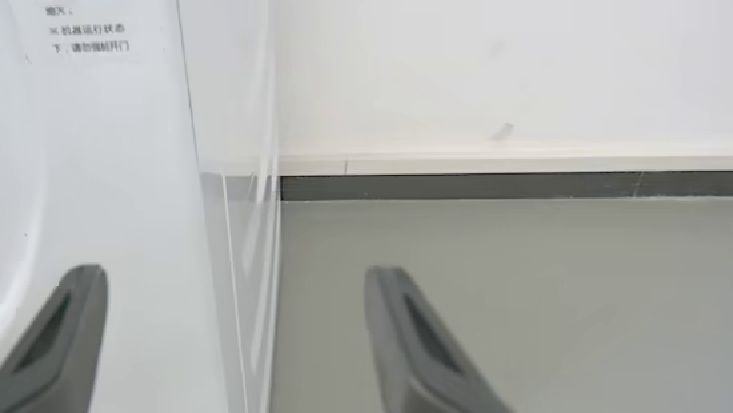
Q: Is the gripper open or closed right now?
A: The gripper is open, with a wide gap between its two fingers.
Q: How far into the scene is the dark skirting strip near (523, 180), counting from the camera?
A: 98.7 centimeters.
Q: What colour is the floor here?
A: The floor is a plain grey.
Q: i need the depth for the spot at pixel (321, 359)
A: 74.0 centimeters.
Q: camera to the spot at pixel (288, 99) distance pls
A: 90.2 centimeters.
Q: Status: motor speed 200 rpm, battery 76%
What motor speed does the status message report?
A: 200 rpm
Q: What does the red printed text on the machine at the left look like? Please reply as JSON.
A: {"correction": "The printed text is not red; it is dark grey or black.", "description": "A few short lines of Chinese characters near the top of the white panel"}
